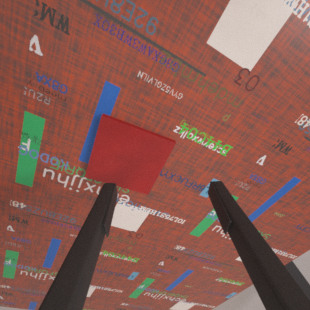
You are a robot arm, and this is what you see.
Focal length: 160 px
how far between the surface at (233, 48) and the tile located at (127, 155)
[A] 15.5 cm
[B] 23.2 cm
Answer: A
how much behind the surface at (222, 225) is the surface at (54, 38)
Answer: 2.4 cm
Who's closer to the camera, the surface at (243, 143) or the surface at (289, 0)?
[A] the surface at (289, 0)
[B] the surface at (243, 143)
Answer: A
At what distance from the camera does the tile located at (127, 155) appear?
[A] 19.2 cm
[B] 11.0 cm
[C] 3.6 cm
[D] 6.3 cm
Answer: A
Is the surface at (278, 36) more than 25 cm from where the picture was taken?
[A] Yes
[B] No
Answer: B
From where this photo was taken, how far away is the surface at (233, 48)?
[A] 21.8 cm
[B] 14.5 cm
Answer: B
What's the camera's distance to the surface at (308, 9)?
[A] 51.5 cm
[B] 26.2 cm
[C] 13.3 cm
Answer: C
